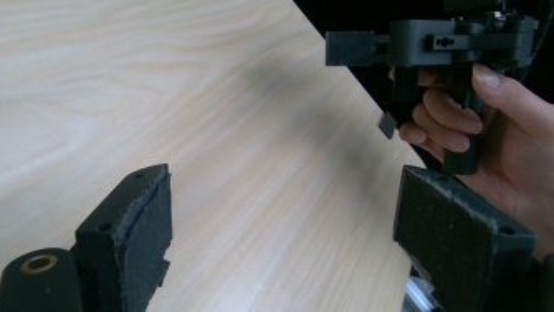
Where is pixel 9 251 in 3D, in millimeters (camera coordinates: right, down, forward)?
(-104, 37, 130)

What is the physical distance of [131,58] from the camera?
0.720 feet

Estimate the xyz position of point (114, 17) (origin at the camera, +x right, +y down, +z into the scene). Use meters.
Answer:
(-0.105, -0.090, 0.227)

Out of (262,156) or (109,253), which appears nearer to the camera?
(109,253)

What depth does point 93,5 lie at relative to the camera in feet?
0.723

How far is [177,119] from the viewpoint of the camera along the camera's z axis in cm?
22.1

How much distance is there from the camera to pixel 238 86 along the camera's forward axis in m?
0.279

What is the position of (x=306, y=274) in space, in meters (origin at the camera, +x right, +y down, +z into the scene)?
(0.019, 0.076, 0.229)

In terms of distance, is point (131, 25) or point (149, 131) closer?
point (149, 131)

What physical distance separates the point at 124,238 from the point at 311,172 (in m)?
0.225

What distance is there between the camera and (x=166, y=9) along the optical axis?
0.267 meters

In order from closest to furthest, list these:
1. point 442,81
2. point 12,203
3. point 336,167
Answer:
point 12,203 → point 442,81 → point 336,167

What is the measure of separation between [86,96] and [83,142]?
0.029m

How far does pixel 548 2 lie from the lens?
0.830 ft

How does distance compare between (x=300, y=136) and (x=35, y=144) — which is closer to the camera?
(x=35, y=144)

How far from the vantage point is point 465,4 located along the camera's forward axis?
270 millimetres

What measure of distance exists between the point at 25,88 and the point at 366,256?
247 millimetres

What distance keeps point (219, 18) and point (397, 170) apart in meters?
0.235

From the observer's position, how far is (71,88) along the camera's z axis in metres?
0.183

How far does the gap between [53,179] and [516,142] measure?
0.955 feet

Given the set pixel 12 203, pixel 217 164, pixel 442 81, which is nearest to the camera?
pixel 12 203

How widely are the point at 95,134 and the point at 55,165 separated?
0.027 m

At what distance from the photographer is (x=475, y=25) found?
0.210m
